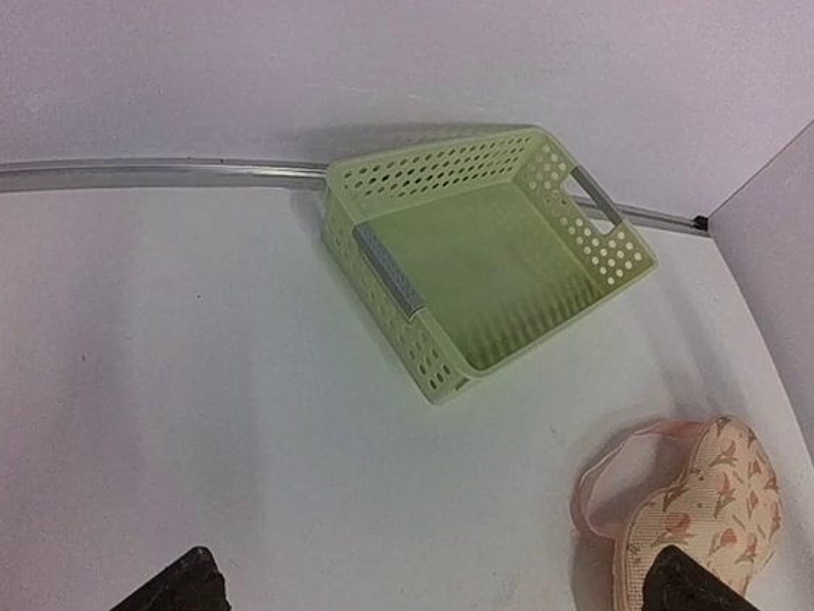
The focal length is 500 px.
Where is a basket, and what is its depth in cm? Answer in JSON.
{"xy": [462, 243], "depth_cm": 50.1}
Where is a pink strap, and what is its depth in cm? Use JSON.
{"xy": [601, 507], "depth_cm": 41.2}
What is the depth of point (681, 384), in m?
0.534
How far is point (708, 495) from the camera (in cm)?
38.8
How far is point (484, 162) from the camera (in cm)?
51.4
